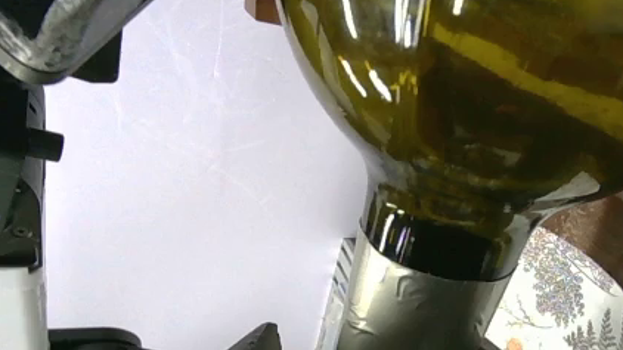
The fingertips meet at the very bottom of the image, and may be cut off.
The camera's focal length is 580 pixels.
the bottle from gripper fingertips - 9.4 cm.
